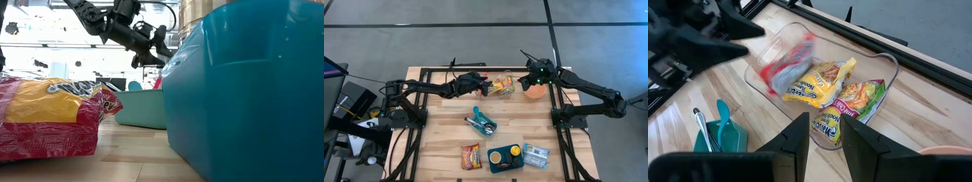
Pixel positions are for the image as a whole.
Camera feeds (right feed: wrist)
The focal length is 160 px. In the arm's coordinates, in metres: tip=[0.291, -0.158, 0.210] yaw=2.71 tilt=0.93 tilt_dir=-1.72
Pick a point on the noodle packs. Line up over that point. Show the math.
Noodle packs: pixel (817, 83)
Where the gripper would land: (859, 159)
Offset right in the image ≈ -0.048 m
Offset up in the image ≈ 0.120 m
Image right, in the arm's axes = (cos(yaw), sin(yaw)) = (cos(2.71), sin(2.71)) = (-0.908, 0.418)
Image up, in the arm's axes = (-sin(yaw), cos(yaw)) = (-0.418, -0.908)
Move = offset right · image right + offset up · image up = -0.048 · (-0.908, 0.418) + 0.120 · (-0.418, -0.908) = (-0.007, -0.129) m
New position = tip + move = (0.291, -0.158) + (-0.007, -0.129) = (0.284, -0.287) m
Length of the move = √((-0.007)² + (-0.129)²) = 0.129 m
Lined up before moving (within 0.02 m)? 0.129 ≥ 0.02, so no
